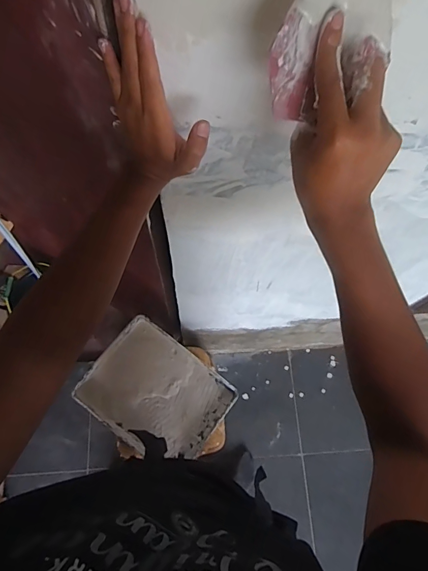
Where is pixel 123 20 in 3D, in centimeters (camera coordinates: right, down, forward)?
(-7.3, -21.1, 30.4)

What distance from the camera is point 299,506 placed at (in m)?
1.318

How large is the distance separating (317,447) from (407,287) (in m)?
0.751

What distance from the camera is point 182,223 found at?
601mm

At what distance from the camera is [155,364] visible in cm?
104.0

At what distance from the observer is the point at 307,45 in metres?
0.277

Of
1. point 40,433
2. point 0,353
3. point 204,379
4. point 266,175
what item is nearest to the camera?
point 0,353

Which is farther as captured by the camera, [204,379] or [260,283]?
[204,379]

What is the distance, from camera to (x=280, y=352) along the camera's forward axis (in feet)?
5.003

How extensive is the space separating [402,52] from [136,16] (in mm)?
232

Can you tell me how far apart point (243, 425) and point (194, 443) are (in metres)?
0.492

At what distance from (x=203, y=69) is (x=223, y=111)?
54 mm

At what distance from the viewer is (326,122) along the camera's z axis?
0.914 ft

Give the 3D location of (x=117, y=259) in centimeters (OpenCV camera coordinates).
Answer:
(-10.8, -2.9, 42.6)

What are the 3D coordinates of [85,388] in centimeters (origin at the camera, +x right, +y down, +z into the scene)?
(-33.3, 26.4, 98.1)

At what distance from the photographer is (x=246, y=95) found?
0.375 meters

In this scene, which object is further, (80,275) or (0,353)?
(80,275)

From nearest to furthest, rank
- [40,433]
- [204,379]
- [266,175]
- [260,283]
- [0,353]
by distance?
[0,353], [266,175], [260,283], [204,379], [40,433]

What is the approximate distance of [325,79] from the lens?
27.5 centimetres

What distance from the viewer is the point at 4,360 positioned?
0.356m

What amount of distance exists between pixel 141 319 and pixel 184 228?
0.509 m

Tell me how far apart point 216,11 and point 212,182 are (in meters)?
0.218

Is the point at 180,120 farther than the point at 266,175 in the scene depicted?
No
